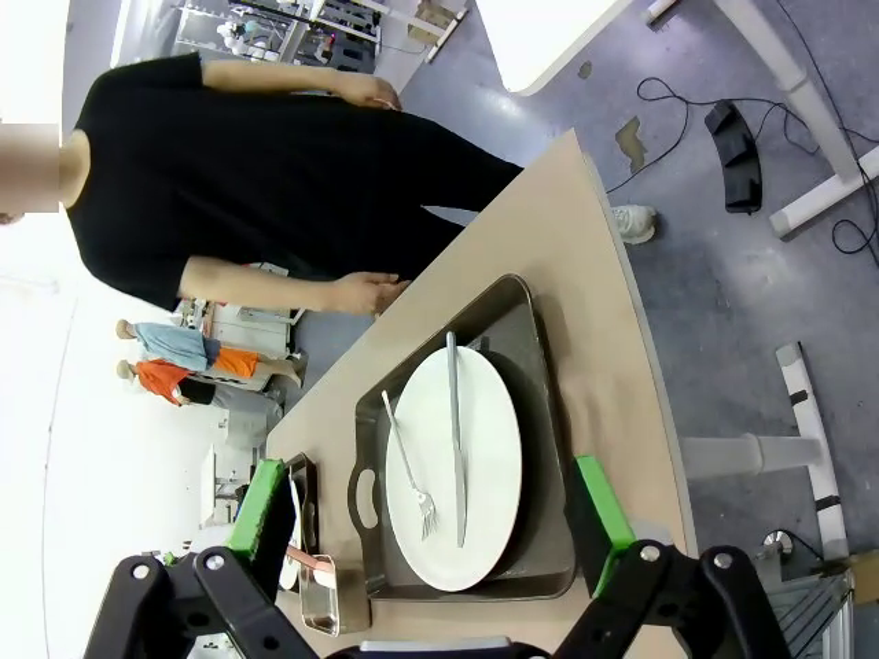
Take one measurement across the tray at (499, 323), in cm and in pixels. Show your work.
Actual size ≈ 29.5 cm
Edges: (450, 320), (465, 600)
Size in the image = √((465 − 450)² + (600 − 320)²) = 280 px
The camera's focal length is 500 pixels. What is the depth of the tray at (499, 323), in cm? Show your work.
Distance from the camera = focal length × actual size / size in the image = 500 × 29.5 / 280 = 52.7 cm
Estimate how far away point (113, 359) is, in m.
4.359
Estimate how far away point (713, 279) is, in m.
1.168
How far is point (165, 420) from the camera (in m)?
4.526
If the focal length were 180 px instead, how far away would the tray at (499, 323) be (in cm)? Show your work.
Distance from the camera = focal length × actual size / size in the image = 180 × 29.5 / 280 = 19.0 cm
